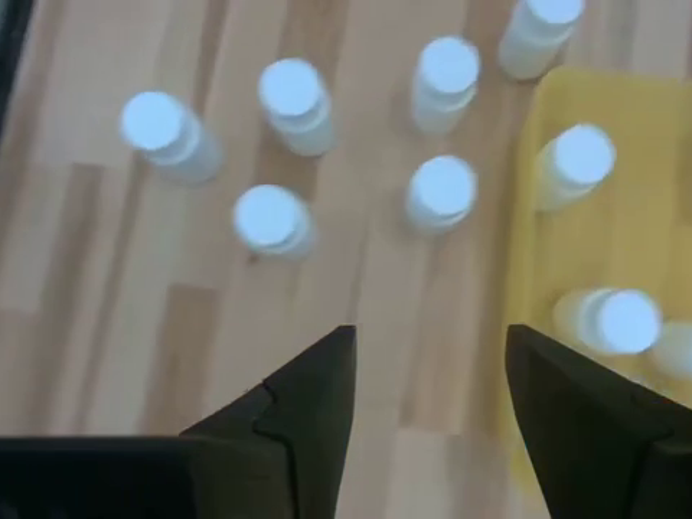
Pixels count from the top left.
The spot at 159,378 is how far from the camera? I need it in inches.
13.2 in
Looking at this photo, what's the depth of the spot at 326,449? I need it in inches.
3.0 in
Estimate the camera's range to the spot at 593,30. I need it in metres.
0.340 m
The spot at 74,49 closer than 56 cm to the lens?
yes
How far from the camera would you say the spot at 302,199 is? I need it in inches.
13.5 in
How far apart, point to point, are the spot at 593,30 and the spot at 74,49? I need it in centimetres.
39.1 cm
